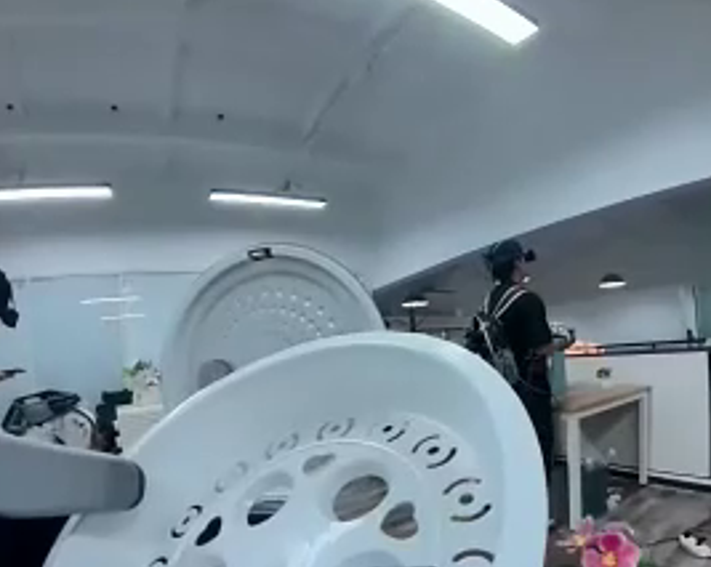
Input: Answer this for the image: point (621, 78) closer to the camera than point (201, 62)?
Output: Yes
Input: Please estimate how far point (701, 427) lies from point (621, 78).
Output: 2.63m
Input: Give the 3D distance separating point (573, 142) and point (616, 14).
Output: 1.05m
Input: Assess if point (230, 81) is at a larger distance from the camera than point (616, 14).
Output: Yes
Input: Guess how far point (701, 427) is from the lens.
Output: 1.78m
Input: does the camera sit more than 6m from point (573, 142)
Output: No
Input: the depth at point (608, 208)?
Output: 2.68m
